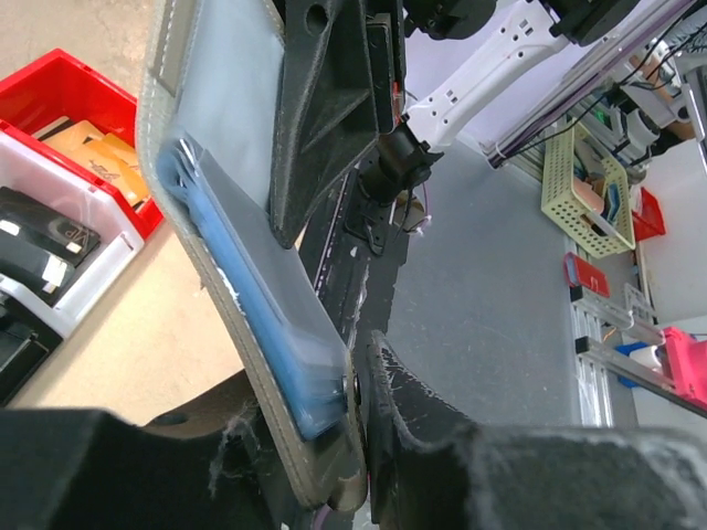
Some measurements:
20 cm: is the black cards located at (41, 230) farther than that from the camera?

Yes.

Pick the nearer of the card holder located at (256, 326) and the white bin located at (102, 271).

The card holder.

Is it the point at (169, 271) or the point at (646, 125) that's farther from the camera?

The point at (646, 125).

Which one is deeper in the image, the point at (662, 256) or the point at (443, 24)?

The point at (662, 256).

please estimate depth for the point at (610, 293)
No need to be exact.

90 cm.

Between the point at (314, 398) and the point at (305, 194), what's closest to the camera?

The point at (314, 398).

